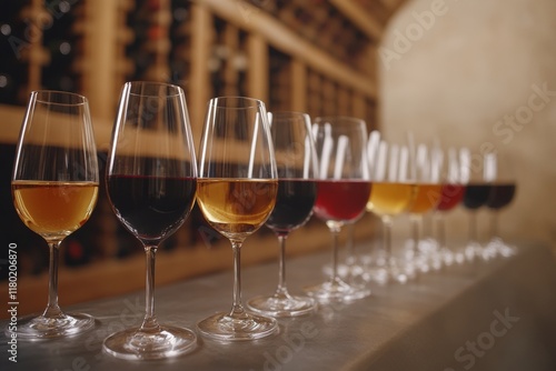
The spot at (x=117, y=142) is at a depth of 55.7 cm.
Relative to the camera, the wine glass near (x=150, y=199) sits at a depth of 55.8 cm.
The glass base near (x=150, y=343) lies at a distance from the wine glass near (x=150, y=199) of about 11.1 cm.
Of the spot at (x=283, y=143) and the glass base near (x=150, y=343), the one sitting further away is the spot at (x=283, y=143).
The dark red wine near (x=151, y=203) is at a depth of 55.9 cm.
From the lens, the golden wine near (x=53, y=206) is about 58.1 cm away.
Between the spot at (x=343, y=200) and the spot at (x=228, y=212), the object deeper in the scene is the spot at (x=343, y=200).
